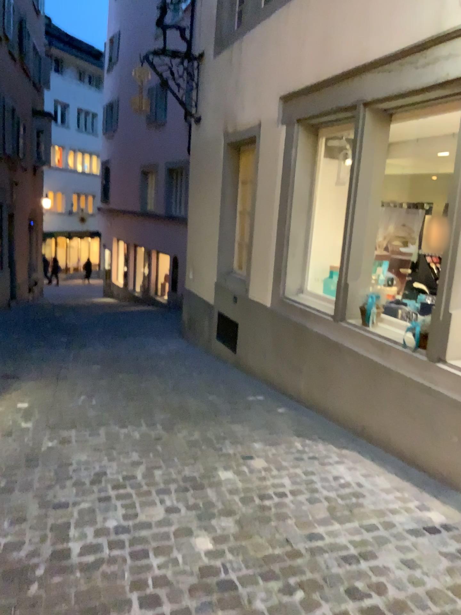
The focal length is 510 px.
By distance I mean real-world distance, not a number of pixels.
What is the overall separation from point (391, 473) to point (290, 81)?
3.70m

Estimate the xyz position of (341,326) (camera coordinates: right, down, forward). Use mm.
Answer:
(904, 211, 4164)

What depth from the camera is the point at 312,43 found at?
4652mm

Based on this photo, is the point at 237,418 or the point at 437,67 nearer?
the point at 437,67

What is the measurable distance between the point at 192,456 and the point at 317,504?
3.14ft

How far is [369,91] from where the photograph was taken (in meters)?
3.76

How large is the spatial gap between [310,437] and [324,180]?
223 centimetres

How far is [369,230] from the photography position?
4.01 meters

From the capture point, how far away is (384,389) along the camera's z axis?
356 cm

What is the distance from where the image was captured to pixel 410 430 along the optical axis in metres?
3.29

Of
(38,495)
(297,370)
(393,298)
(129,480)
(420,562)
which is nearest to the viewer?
(420,562)

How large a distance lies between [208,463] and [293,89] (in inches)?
140

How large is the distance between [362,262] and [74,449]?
8.31ft

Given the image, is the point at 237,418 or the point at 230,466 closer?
the point at 230,466

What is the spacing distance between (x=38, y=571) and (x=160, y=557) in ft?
1.63

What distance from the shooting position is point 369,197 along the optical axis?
13.0 feet

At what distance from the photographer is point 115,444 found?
353 cm

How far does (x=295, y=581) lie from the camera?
2.06 meters

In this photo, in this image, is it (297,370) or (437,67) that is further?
(297,370)

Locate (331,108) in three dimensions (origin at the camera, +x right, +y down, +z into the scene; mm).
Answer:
(851, -1610, 4289)

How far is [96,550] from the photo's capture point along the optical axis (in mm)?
2248

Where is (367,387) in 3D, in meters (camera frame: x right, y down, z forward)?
(1.01, 0.63, 3.75)

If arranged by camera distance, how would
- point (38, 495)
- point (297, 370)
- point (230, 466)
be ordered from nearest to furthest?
point (38, 495)
point (230, 466)
point (297, 370)
